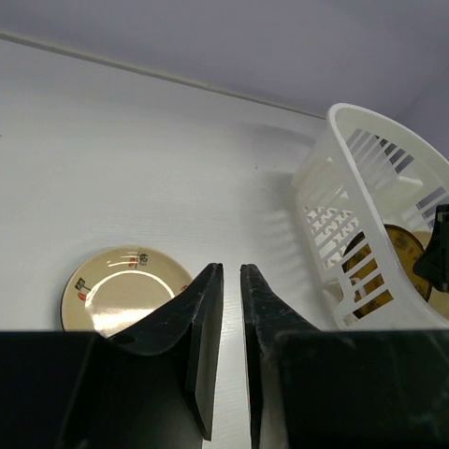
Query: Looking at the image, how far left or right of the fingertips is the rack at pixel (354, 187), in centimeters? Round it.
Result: 15 centimeters right
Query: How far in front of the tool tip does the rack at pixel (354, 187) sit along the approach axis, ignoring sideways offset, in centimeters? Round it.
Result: 26 centimeters
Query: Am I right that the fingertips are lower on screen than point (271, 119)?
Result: yes
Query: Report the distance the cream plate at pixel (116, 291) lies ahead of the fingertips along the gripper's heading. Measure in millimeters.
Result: 122 millimeters
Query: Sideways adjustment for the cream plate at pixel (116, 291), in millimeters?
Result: 137 millimeters left
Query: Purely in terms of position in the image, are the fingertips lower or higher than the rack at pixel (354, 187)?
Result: lower
